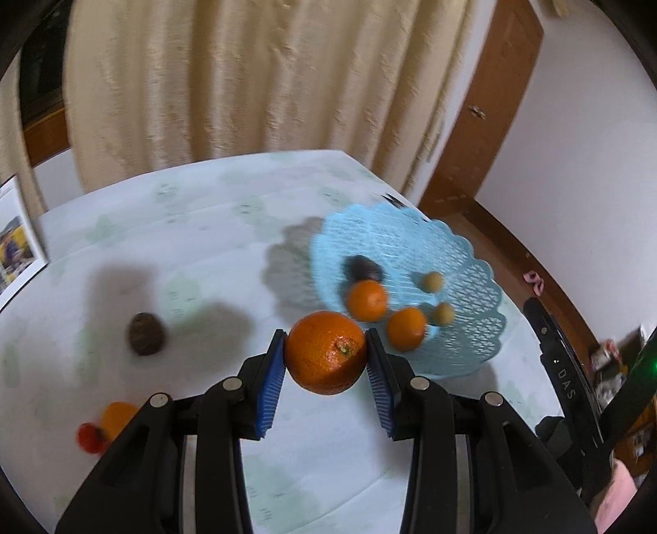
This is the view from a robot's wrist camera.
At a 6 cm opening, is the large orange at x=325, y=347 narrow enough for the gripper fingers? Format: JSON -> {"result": true}
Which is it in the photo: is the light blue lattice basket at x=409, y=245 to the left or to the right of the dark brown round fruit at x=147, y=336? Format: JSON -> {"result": "right"}
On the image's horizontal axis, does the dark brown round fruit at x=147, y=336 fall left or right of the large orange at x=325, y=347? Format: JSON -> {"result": "left"}
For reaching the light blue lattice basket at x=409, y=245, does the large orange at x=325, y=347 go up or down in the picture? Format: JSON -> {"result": "up"}
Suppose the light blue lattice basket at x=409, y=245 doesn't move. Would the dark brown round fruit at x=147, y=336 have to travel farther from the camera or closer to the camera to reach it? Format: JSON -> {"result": "farther"}
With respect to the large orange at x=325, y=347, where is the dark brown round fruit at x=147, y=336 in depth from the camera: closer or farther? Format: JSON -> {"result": "farther"}
